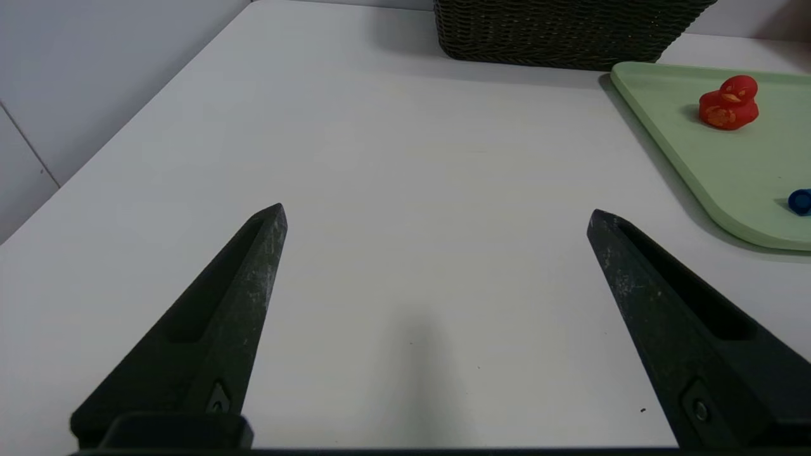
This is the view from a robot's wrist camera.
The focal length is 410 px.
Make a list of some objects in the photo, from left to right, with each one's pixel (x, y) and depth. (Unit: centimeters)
black wicker basket: [599, 35]; 40.9 cm
red rubber duck: [733, 106]; 34.7 cm
green cutting board: [744, 178]; 31.0 cm
blue cylindrical object: [799, 201]; 28.0 cm

